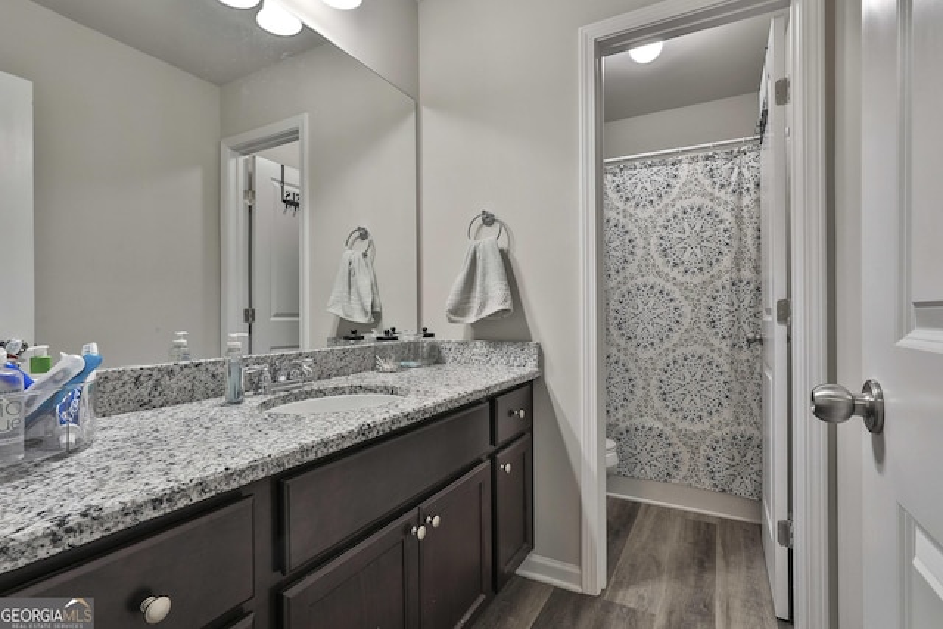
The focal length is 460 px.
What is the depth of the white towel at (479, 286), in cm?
186.1
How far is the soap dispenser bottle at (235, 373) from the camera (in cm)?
116.5
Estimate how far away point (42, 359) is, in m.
0.798
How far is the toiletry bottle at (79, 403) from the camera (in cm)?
74.7
